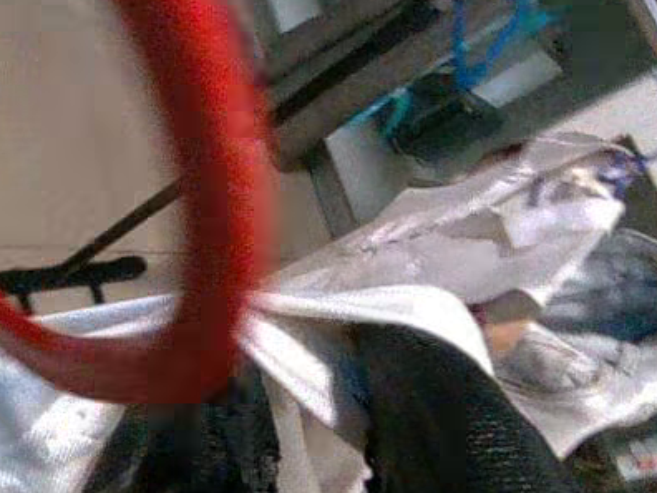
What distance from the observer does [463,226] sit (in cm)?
67.6

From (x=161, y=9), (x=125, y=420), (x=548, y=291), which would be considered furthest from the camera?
(x=548, y=291)

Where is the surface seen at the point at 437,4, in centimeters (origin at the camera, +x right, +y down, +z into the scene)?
(10.5, -24.0, 67.9)

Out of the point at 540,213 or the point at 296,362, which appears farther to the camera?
the point at 540,213

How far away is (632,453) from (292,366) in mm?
1087

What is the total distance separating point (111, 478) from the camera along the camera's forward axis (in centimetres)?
6.8

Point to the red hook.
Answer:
(218, 205)

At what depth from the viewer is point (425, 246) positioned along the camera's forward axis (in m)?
0.694

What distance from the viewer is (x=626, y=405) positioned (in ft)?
1.765

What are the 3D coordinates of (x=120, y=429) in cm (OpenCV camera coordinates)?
(-2.5, 2.2, 7.6)

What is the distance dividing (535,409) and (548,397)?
0.046ft

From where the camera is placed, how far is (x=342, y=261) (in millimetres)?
749

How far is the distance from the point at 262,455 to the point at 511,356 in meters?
0.543

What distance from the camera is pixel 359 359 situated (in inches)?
3.10

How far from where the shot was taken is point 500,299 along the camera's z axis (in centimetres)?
56.7

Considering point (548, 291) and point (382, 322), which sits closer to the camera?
point (382, 322)

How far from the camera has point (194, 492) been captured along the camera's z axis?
0.202ft

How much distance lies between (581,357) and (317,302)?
53.9cm
